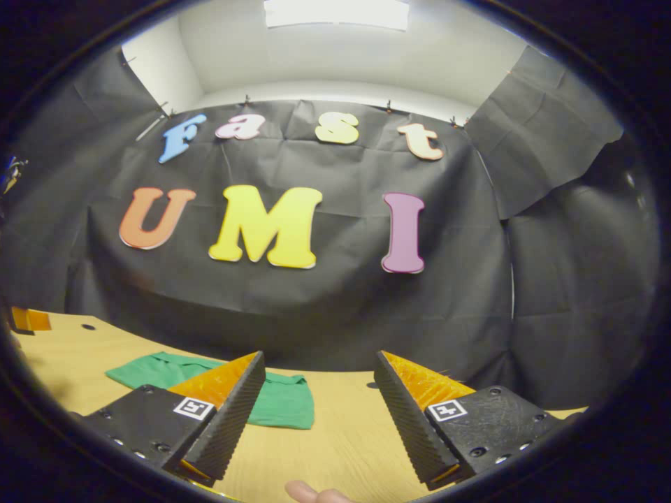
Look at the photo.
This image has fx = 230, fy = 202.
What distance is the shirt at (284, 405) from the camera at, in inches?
12.4 in
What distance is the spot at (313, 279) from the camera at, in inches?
26.4 in
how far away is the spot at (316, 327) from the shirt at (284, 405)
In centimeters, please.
33.5 cm
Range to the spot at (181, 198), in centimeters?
68.5 cm
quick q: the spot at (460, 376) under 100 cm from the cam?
Yep
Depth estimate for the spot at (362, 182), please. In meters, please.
0.811 m
